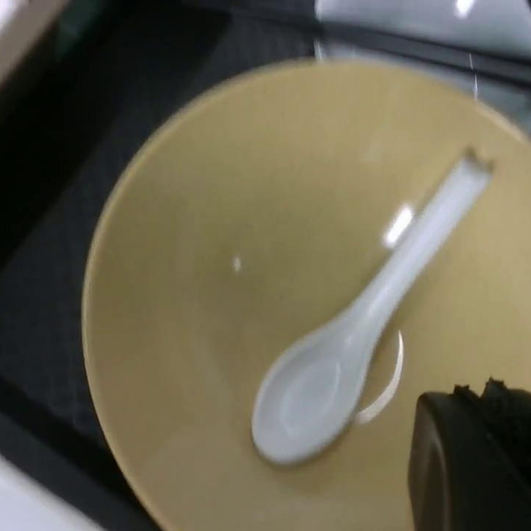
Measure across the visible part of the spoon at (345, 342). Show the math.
True span ~ 17.4 cm
Edges: (266, 458), (476, 155)
Span in the image = sqrt((476 - 266)**2 + (458 - 155)**2) = 369 px
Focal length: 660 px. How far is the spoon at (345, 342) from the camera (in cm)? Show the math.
Depth = focal length * true span / span in the image = 660 * 17.4 / 369 = 31.1 cm
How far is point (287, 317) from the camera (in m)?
0.35
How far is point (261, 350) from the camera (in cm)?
34.1
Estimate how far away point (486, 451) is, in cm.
9.4
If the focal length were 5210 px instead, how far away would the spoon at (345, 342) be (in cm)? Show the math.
Depth = focal length * true span / span in the image = 5210 * 17.4 / 369 = 245.7 cm
